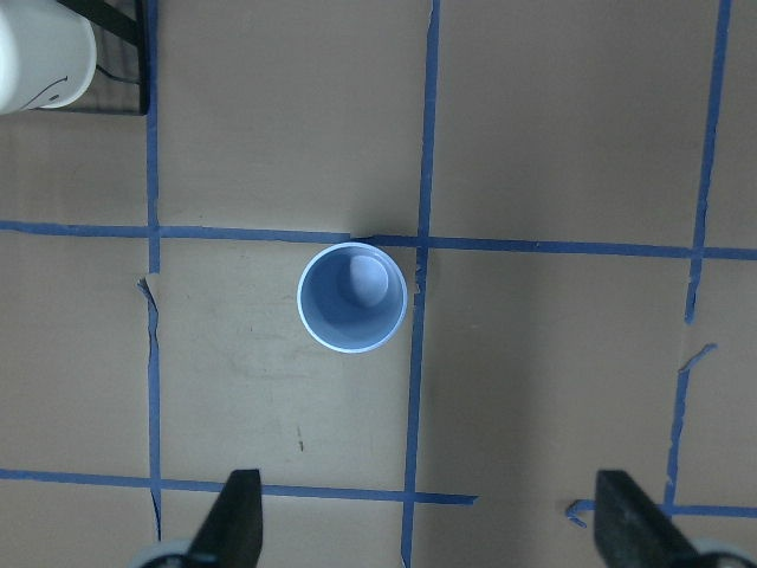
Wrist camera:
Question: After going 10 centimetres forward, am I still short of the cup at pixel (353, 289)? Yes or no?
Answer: yes

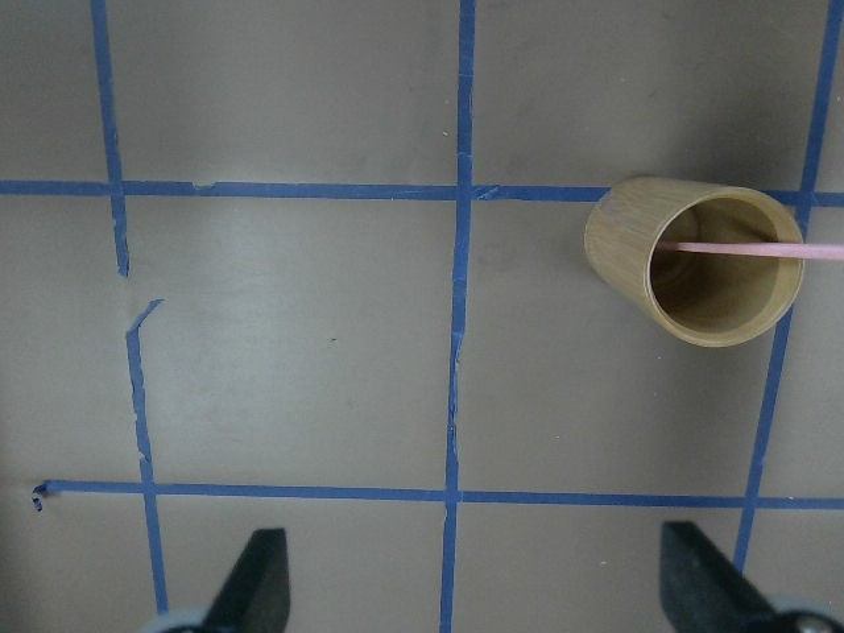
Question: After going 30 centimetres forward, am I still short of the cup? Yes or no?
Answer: no

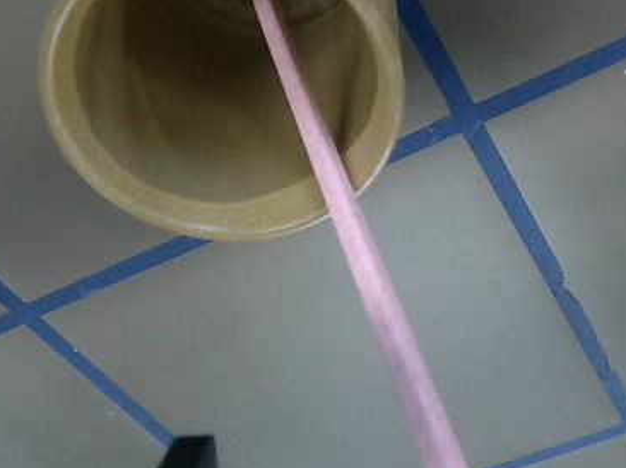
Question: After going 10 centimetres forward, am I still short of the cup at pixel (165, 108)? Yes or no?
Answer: no

